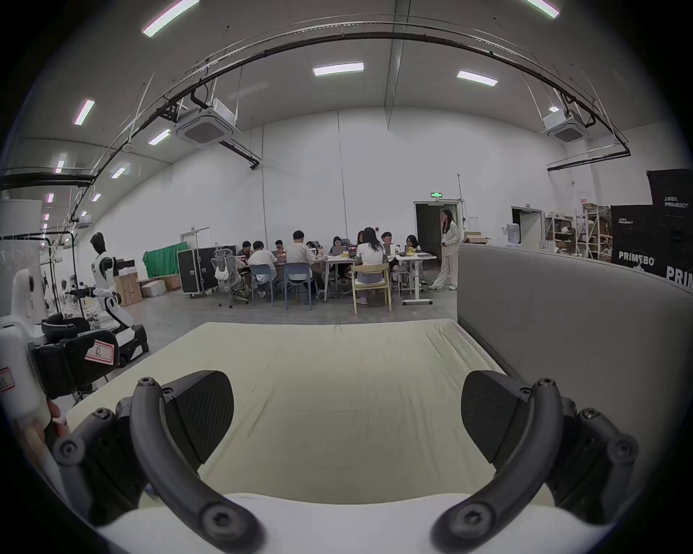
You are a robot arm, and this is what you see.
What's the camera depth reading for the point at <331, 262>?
Approx. 3.63 meters.
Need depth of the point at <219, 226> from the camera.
Approx. 6.30 meters.
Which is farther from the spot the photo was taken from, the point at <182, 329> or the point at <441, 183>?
The point at <441, 183>.
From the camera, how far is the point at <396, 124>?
Approx. 5.27 meters.
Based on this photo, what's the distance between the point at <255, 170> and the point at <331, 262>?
Approx. 4.88 meters.
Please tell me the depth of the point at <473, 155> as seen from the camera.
Approx. 5.20 meters.
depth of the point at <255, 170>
Approx. 5.88 meters.
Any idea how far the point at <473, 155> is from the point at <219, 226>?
Approx. 9.06 meters.
